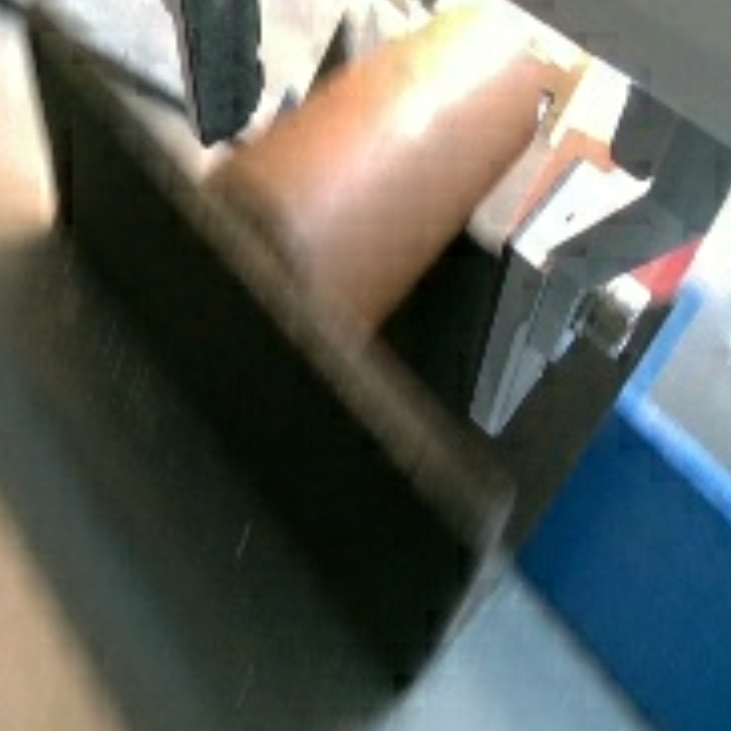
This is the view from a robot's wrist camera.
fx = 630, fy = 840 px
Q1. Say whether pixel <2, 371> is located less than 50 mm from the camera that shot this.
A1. No.

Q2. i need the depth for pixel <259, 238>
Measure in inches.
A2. 4.0 in.

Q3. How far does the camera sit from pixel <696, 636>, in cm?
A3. 17.4 cm.

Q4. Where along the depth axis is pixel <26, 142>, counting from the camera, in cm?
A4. 17.6 cm.

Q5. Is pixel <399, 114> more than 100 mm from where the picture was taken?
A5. Yes.

